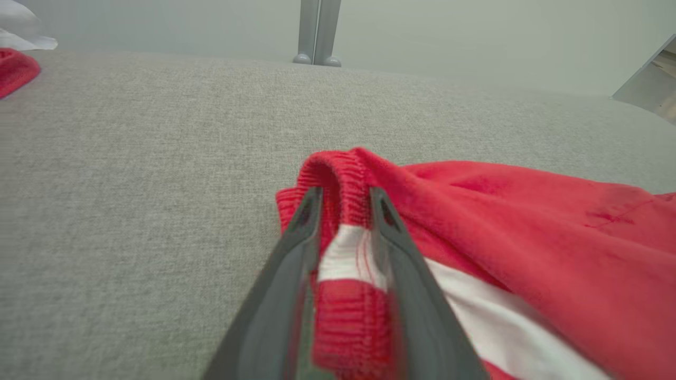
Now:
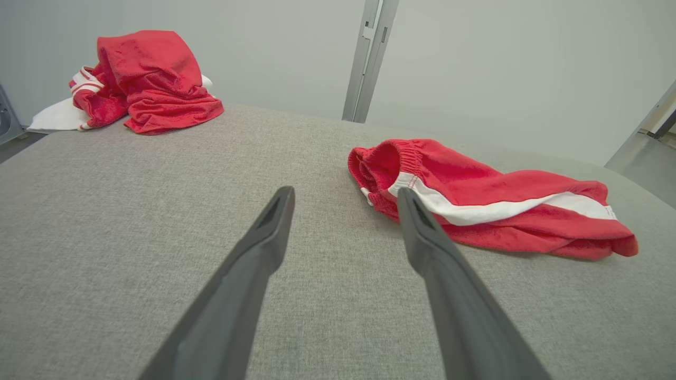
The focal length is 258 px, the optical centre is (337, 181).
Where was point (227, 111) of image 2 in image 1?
[45, 74]
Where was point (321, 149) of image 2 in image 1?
[231, 151]
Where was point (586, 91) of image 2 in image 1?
[618, 0]
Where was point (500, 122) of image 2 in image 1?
[510, 45]
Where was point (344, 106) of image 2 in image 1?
[300, 33]
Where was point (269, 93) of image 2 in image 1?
[181, 20]
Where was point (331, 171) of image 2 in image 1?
[248, 221]
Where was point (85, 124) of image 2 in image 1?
out of view
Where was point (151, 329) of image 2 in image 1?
out of view
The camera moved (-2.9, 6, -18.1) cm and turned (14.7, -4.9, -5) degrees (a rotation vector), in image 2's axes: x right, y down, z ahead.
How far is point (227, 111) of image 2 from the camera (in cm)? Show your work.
In image 1: (45, 74)
Lens distortion: too large to triangulate
Depth by eye ≈ 39.9 cm
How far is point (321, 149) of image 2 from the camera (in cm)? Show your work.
In image 1: (231, 151)
Lens distortion: small
Corrected for the turn = (231, 151) rotated by (-14.7, 4.9, 5) degrees = (256, 209)
Disparity in x = 256 - 321 = -65 px
Pixels from centre = 256 - 337 = -81 px
Depth = (focal length * move right - pixels from centre * move ahead) / disparity = (258 * (-2.9) - (-81) * (-18.1)) / (-65) = (-748.2 - 1466.1) / (-65) = -2214.3 / (-65) = 34.1 cm
